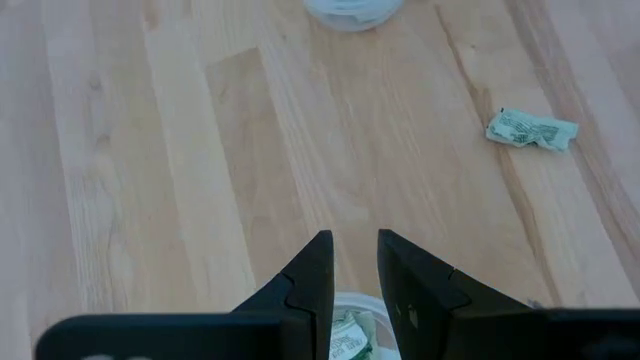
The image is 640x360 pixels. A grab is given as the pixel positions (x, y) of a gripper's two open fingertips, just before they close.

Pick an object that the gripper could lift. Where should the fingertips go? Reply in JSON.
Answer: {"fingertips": [[472, 124], [582, 149]]}

